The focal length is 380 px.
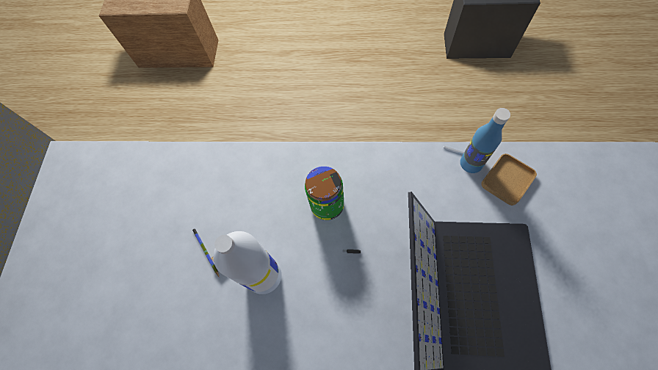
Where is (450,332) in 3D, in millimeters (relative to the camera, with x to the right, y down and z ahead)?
(268, 326, 835)

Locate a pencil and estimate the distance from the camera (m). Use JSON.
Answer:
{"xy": [205, 252], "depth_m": 0.946}

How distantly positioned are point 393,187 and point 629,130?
1404 millimetres

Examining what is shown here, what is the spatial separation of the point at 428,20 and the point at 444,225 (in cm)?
149.0

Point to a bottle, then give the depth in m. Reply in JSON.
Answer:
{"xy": [485, 142], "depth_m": 0.862}

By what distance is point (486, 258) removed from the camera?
89.4 centimetres

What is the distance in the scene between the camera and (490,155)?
90.7 cm

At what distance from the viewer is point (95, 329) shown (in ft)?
2.939

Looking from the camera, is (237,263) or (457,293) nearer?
(237,263)

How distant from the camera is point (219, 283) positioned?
92.1cm

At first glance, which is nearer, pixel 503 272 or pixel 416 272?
pixel 416 272

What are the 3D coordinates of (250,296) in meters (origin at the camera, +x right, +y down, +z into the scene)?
(-0.186, 0.267, 0.904)

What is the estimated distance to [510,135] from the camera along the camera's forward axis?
1.730 metres

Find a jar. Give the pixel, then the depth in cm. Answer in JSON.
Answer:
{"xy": [324, 192], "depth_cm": 83.8}

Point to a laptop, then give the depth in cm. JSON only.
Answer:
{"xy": [474, 296], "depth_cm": 86.2}

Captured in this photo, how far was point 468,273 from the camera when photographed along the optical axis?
882 mm

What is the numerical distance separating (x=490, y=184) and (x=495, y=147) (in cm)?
13.6

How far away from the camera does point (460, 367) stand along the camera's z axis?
808 millimetres

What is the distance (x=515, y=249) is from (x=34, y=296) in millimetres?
1176

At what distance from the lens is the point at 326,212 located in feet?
2.973
